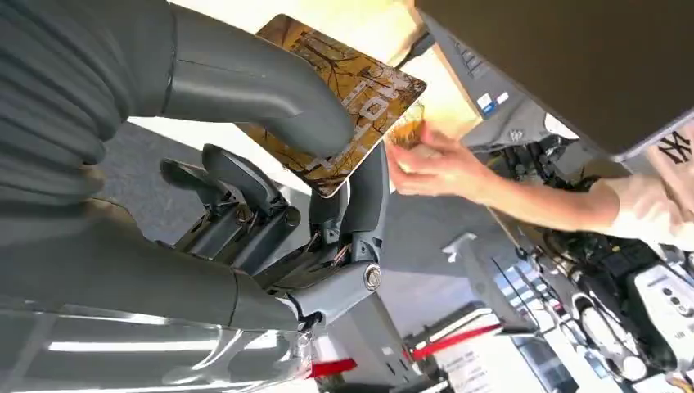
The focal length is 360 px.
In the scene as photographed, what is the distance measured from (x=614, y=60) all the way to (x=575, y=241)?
76.05 inches

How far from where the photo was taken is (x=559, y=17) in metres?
0.20

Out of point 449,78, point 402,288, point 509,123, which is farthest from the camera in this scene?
point 402,288

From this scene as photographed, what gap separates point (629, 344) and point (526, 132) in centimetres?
124.5

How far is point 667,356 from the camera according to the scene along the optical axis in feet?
4.74

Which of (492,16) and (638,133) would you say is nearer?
(638,133)

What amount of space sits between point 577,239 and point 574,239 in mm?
12

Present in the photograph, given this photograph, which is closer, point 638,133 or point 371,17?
point 638,133

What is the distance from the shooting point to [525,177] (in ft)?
7.34

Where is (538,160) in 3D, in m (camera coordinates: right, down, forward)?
(1.194, -0.244, 2.208)

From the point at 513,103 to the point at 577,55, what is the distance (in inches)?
31.07

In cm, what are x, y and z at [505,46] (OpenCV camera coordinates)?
(9.6, -9.4, 21.4)

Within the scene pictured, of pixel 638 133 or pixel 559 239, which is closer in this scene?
pixel 638 133

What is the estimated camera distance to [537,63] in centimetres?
19.3

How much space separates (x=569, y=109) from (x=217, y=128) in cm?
29.4

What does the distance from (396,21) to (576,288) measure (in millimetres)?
1752

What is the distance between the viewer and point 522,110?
0.90m

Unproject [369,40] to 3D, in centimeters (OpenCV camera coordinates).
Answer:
(2.1, -15.6, 34.6)

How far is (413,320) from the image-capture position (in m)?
3.77

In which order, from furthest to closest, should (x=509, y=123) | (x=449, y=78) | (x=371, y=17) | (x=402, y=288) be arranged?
(x=402, y=288) > (x=509, y=123) > (x=449, y=78) > (x=371, y=17)

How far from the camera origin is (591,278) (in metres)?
1.71

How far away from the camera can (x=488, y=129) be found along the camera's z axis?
3.145 ft

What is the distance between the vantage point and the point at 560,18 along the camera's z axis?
0.20 m
